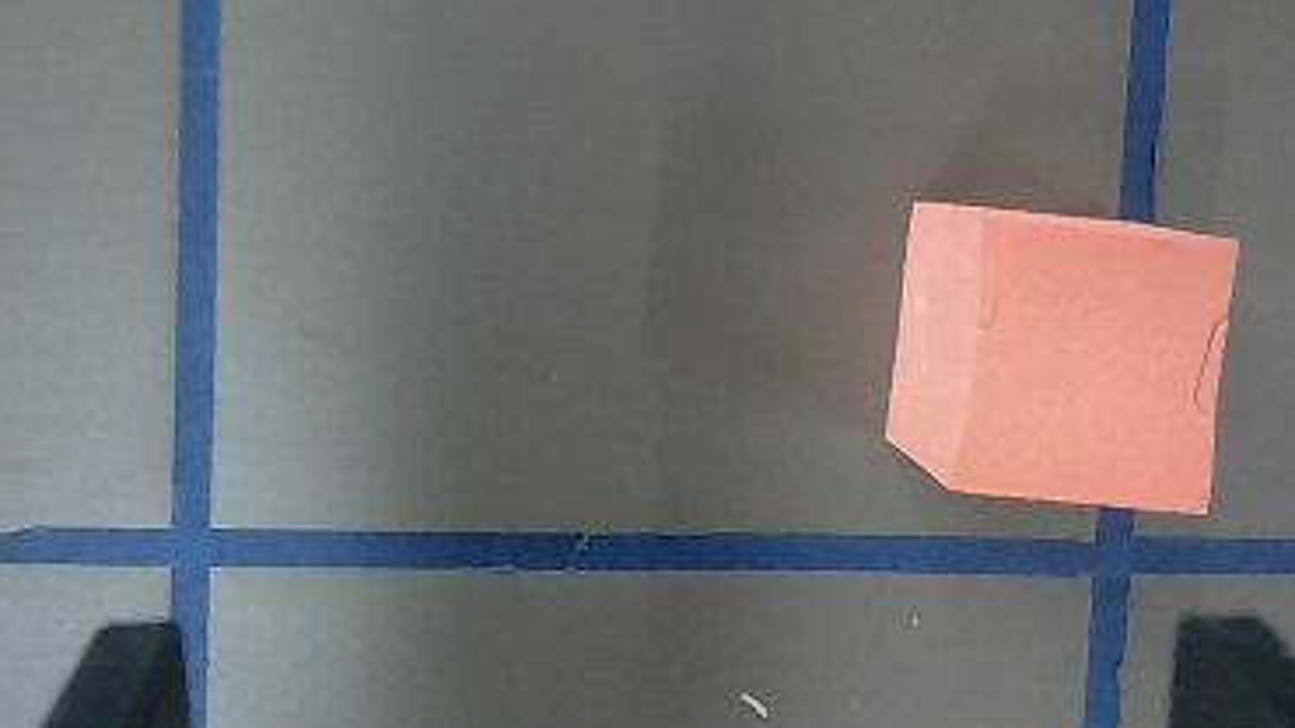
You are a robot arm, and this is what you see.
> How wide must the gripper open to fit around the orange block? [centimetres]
8.3 centimeters
